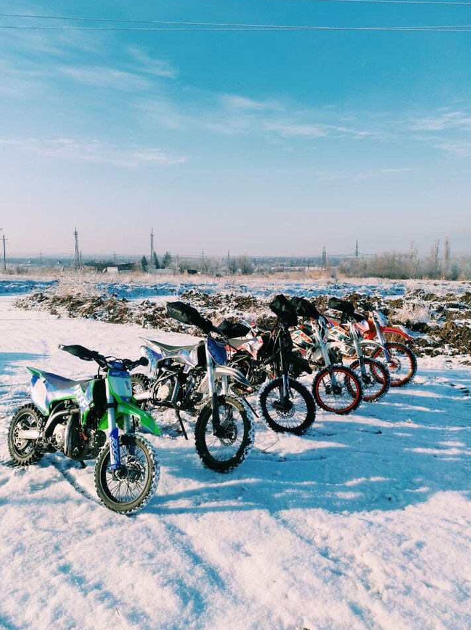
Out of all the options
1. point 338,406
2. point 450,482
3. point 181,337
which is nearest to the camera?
point 450,482

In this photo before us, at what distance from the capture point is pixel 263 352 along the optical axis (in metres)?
5.83

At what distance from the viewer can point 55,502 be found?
3720 mm

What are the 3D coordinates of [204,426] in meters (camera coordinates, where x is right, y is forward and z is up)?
(-0.30, 4.27, -1.08)

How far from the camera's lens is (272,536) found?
133 inches

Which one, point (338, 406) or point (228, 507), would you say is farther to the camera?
point (338, 406)

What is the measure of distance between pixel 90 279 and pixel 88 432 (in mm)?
25096

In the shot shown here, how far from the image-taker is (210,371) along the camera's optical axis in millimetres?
4404

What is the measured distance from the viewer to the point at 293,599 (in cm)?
276

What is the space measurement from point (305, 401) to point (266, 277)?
27208 mm

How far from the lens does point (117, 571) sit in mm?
2947

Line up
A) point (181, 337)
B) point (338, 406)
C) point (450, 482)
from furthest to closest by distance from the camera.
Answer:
point (181, 337)
point (338, 406)
point (450, 482)

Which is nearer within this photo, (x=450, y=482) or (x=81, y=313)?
(x=450, y=482)

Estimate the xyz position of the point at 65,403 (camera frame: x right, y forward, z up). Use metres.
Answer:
(-1.52, 3.96, -0.79)

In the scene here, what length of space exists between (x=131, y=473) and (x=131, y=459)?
4.3 inches

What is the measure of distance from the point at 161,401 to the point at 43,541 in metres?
1.92

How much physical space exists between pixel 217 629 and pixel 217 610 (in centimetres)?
13

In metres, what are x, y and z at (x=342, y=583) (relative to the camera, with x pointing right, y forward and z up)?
(0.70, 2.91, -1.76)

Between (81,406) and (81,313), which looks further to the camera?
(81,313)

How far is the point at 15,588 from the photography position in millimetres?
2782

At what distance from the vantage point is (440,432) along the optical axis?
560 centimetres

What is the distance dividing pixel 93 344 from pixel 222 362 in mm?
7551

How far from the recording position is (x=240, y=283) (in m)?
26.5
